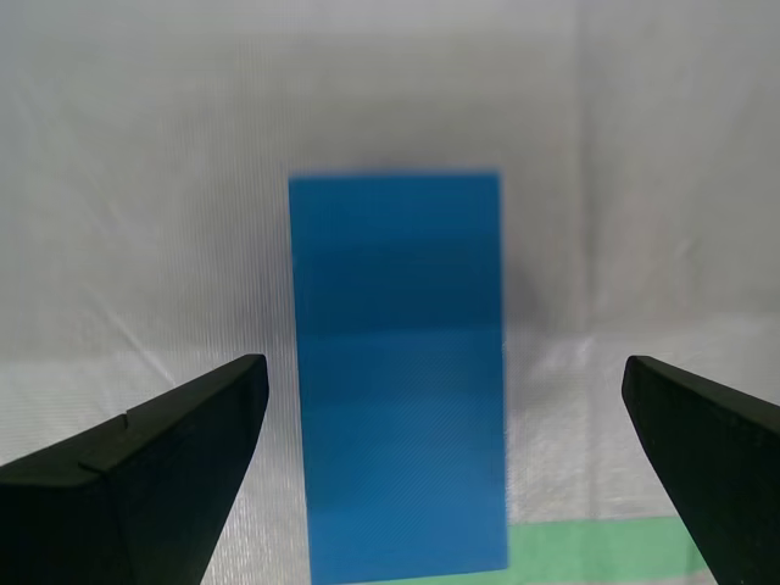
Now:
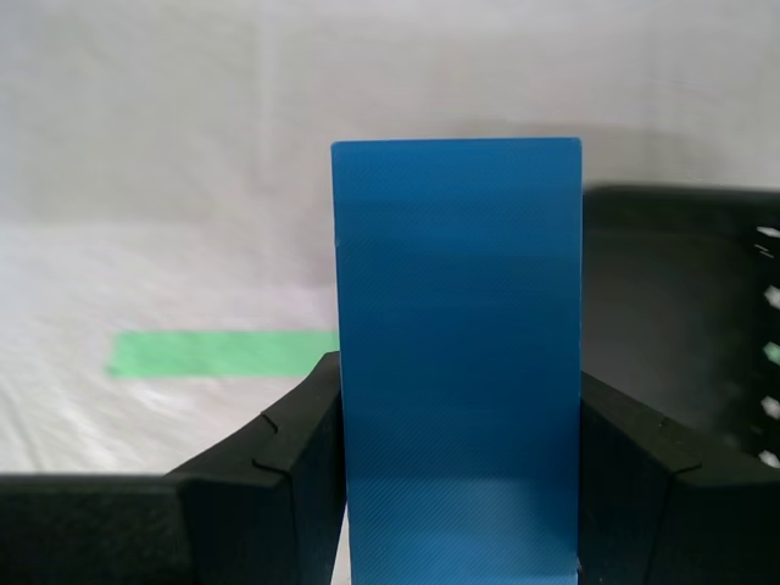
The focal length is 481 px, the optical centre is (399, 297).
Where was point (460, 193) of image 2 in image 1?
moved
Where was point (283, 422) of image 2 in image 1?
on the gripper
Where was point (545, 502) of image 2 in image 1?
moved
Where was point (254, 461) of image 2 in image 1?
on the gripper
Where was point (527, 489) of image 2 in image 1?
moved
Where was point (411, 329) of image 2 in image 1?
moved
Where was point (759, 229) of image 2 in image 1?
out of view
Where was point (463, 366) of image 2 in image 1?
moved
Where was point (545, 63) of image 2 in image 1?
out of view
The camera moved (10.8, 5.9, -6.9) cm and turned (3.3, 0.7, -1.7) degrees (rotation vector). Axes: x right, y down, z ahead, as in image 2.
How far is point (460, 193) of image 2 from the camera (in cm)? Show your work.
In image 1: it moved, so can't triangulate
Estimated depth ≈ 7.6 cm
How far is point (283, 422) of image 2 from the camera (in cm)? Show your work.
In image 1: it moves with the camera, so can't triangulate
Estimated depth ≈ 7.1 cm
